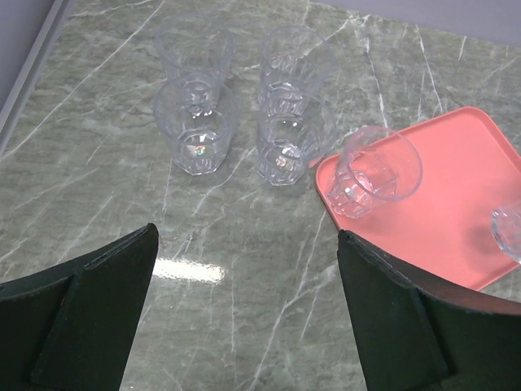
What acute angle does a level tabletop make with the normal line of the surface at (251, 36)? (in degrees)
90
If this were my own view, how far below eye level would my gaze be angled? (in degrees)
67
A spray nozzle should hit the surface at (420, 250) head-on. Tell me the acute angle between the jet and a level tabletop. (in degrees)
90
